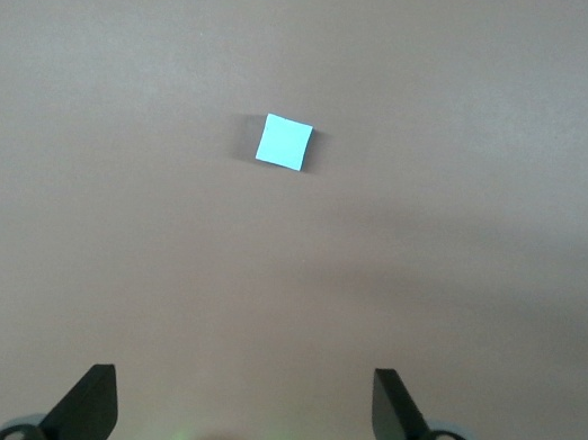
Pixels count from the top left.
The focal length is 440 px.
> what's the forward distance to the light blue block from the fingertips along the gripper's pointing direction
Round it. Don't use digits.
sixteen inches
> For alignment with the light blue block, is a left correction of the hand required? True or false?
false
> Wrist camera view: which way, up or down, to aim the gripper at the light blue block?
up
